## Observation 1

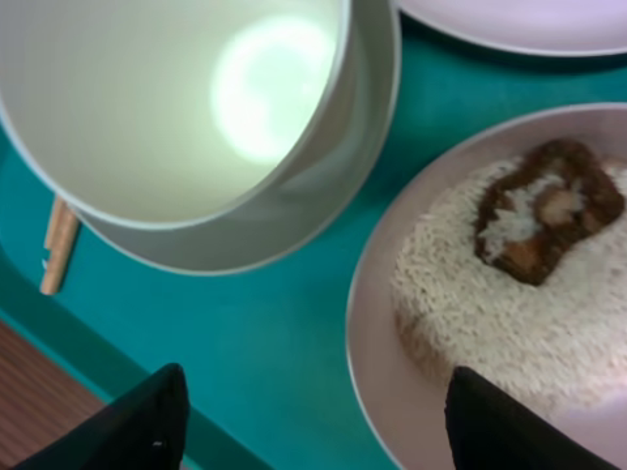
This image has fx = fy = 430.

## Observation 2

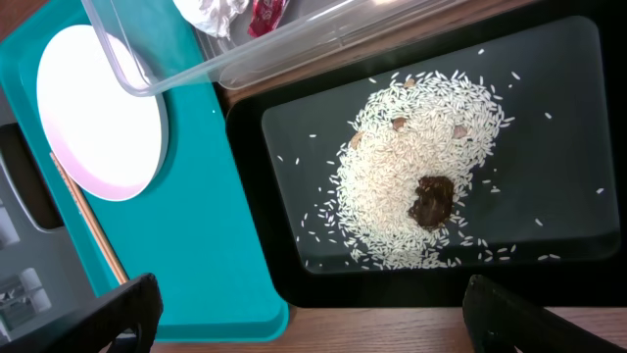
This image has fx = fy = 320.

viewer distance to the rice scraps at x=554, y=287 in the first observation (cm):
14.3
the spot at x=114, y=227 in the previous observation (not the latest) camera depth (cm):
14.3
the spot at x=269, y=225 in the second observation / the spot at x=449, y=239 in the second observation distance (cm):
15.9
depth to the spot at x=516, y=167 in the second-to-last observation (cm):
13.8
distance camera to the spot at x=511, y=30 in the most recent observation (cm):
20.8
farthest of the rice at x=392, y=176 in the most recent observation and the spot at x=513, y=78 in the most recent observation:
rice at x=392, y=176 in the most recent observation
